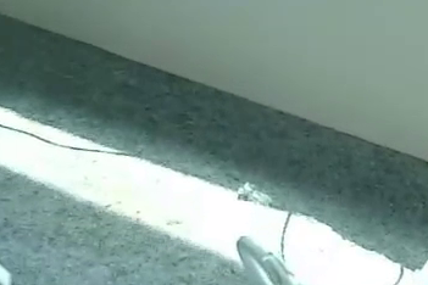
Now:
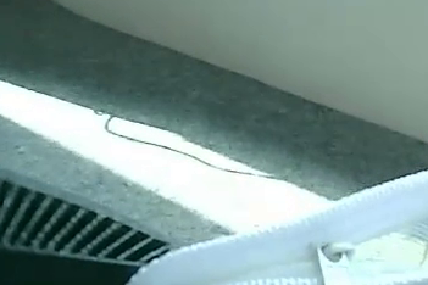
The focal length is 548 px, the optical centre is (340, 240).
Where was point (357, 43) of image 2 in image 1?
[208, 11]
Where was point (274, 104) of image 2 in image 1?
[123, 75]
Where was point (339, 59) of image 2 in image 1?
[190, 27]
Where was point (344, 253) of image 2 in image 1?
moved
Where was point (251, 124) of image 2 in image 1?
[97, 98]
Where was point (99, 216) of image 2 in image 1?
moved
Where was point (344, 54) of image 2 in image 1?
[195, 22]
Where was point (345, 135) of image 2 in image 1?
[202, 108]
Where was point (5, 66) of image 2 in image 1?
out of view
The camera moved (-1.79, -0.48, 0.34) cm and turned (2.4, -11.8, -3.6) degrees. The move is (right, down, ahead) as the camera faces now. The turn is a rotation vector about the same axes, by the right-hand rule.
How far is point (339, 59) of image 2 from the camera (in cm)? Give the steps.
Match in image 1: (190, 27)
Lens distortion: small
With the camera's turn undone = (190, 27) rotated by (-2.4, 11.8, 3.6) degrees = (320, 54)
Parallax in x = 320 - 339 = -19 px
Pixels from centre = 320 - 340 = -20 px
Depth = (focal length * move right - pixels from centre * move ahead) / parallax = (548 * (-1.79) - (-20) * 0.34) / (-19) = (-980.92 - (-6.8)) / (-19) = -974.12 / (-19) = 51.3 cm
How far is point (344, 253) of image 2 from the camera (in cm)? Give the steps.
Match in image 1: it moved, so can't triangulate
Depth ~ 12.8 cm
